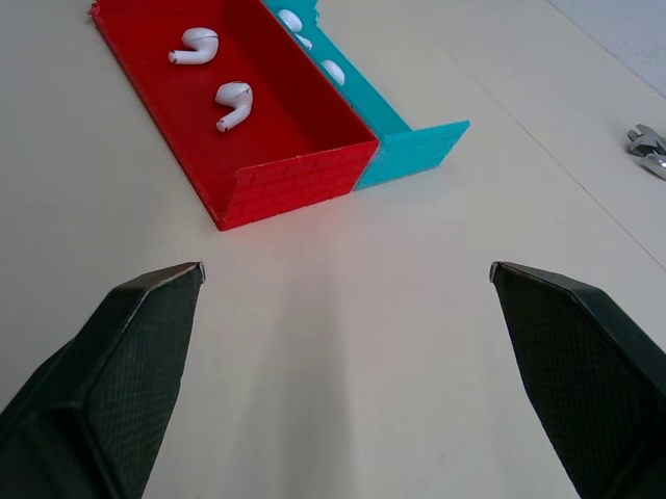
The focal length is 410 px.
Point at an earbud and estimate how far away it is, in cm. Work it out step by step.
Pixel: (202, 41)
Endpoints: (193, 28), (193, 63)
Span in the image = 63 - 28 = 35 px
Physical span ≈ 2.0 cm
Distance from the camera = focal length × physical span / span in the image = 410 × 2.0 / 35 = 23.4 cm
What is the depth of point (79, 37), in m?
0.22
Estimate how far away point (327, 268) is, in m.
0.19
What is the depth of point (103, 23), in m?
0.22
